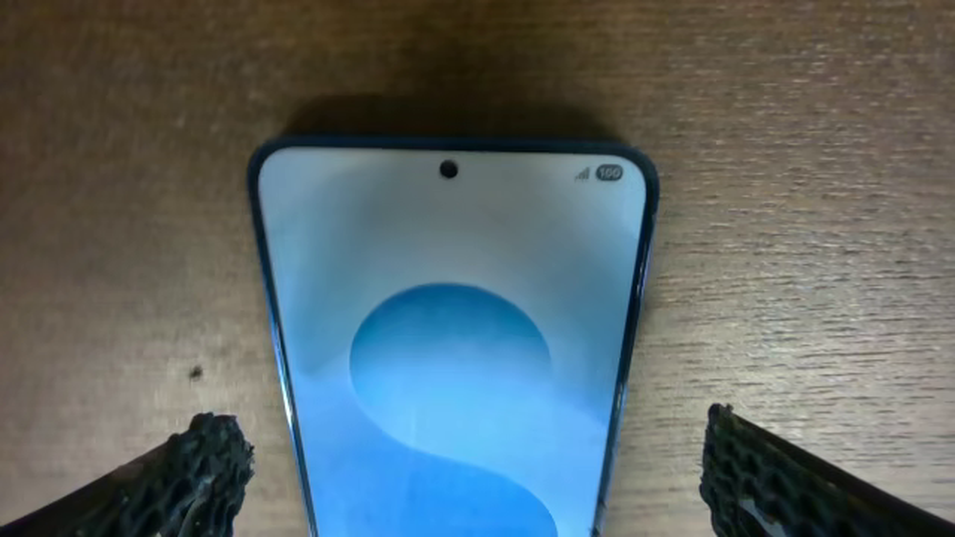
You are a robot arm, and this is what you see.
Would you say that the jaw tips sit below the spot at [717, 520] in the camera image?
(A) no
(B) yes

(A) no

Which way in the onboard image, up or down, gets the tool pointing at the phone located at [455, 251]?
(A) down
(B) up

(B) up

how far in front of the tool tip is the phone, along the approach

0.5 in

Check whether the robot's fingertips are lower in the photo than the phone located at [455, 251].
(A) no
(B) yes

(B) yes

